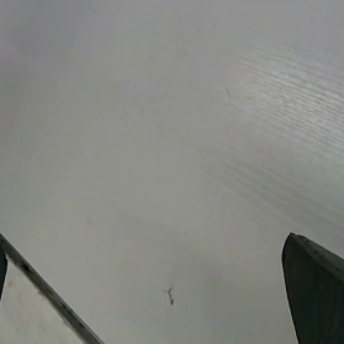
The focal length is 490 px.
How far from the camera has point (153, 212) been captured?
38.0cm

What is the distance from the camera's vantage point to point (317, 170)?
12.20 inches

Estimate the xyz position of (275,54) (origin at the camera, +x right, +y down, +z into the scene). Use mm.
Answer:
(71, -80, 337)

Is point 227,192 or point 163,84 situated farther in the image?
point 163,84

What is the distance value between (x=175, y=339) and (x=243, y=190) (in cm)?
12.0

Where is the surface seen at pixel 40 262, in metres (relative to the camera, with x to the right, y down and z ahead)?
(-0.123, 0.085, 0.447)

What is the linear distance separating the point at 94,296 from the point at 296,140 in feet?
0.687

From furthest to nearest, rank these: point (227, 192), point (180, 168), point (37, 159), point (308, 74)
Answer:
1. point (37, 159)
2. point (180, 168)
3. point (227, 192)
4. point (308, 74)

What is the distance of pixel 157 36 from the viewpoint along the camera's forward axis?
1.318ft

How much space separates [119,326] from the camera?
38.5 centimetres

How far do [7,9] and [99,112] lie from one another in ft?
0.655

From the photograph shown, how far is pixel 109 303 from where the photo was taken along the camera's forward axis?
0.394 m

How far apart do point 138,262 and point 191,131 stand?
0.111 meters

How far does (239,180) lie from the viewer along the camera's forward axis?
1.117 ft

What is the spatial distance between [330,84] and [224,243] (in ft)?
0.415

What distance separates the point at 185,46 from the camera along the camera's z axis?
1.257 ft

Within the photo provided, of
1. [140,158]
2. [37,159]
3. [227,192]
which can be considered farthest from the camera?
[37,159]

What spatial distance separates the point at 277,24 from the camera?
1.113ft

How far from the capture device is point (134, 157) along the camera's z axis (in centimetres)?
39.9

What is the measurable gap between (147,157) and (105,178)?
0.156ft

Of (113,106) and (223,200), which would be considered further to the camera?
(113,106)

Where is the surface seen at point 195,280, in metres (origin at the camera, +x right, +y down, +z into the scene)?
(0.017, 0.078, 0.350)

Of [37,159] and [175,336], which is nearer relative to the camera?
[175,336]
